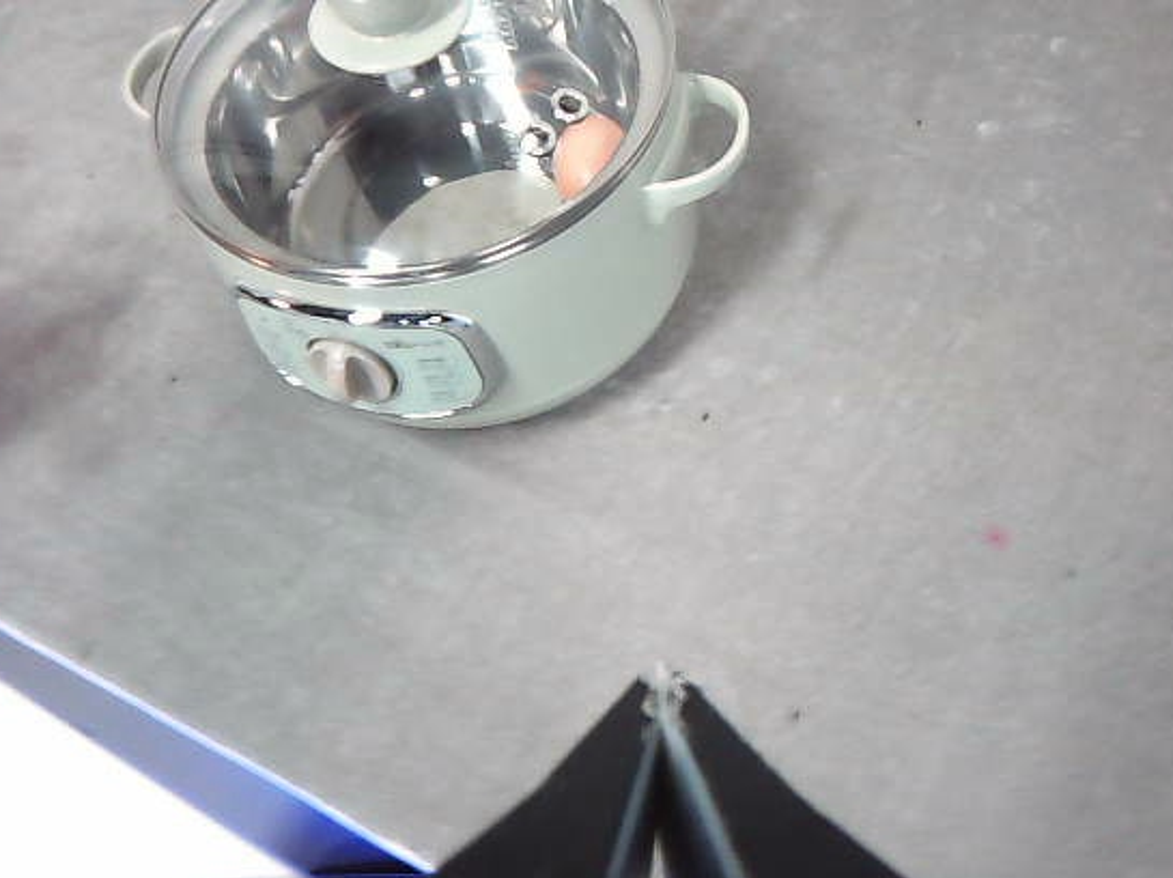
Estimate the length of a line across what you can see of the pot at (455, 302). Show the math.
True span ≈ 22.5 cm
Edges: (186, 215), (694, 215)
Span in pixels = 694 − 186 = 508 px
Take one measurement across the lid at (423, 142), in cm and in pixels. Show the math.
True span ≈ 21.9 cm
Edges: (158, 142), (646, 142)
Span in pixels = 646 − 158 = 488 px
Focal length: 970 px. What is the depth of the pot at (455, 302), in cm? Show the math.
Distance from the camera = focal length × true span / span in pixels = 970 × 22.5 / 508 = 43.0 cm
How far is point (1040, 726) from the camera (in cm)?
43.1
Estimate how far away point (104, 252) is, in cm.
58.3
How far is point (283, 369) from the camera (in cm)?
46.7
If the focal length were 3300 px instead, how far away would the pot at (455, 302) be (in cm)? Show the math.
Distance from the camera = focal length × true span / span in pixels = 3300 × 22.5 / 508 = 146.2 cm
